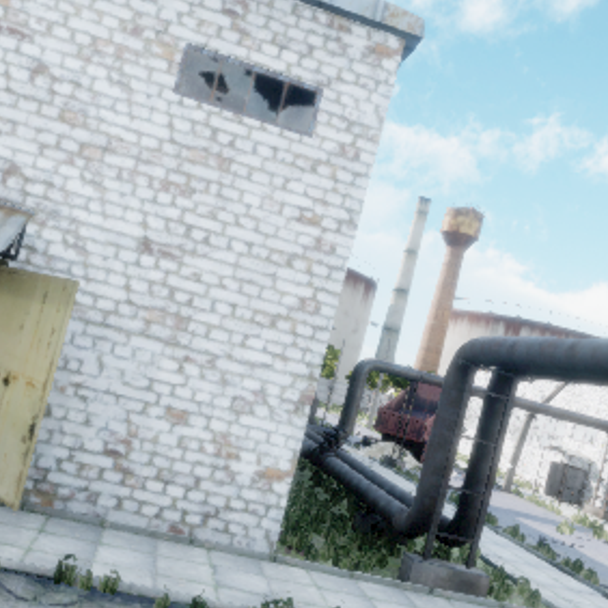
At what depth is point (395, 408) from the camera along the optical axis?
150 ft

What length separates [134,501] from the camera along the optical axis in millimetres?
13231

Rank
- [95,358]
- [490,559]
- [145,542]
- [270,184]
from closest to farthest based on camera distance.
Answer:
[145,542] < [95,358] < [270,184] < [490,559]

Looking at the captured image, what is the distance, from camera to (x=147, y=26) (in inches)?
541

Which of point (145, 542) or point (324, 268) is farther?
point (324, 268)

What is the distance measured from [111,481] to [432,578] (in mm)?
6793

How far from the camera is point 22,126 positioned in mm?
13175

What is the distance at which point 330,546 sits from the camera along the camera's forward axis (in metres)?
14.3

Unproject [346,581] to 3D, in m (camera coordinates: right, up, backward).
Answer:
(0.81, -5.45, -13.26)

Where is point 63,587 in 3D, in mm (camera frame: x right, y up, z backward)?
(-3325, -3922, -9228)

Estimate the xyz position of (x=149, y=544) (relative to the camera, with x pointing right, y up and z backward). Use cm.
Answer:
(-283, -441, -1232)

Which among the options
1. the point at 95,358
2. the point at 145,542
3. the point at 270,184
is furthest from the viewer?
the point at 270,184

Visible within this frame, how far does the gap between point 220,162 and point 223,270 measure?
2.15 metres

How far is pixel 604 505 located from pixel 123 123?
3463cm

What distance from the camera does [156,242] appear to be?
13.6 meters

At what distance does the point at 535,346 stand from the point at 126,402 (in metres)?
7.66

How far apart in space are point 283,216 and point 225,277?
5.62 ft

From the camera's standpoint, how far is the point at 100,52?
44.4ft

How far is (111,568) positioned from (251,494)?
3749mm

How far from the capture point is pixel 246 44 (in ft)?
46.3

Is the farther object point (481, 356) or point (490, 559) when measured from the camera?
point (490, 559)

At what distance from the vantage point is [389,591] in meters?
13.3

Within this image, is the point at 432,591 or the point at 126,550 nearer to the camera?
the point at 126,550
